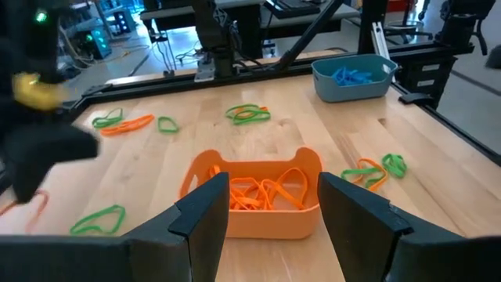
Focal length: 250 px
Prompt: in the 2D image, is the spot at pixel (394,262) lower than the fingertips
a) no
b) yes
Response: b

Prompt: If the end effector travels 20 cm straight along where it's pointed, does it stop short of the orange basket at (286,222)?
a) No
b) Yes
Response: a

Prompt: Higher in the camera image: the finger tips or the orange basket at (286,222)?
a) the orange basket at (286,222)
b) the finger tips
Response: b

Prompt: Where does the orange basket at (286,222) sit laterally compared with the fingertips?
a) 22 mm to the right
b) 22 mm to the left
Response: a

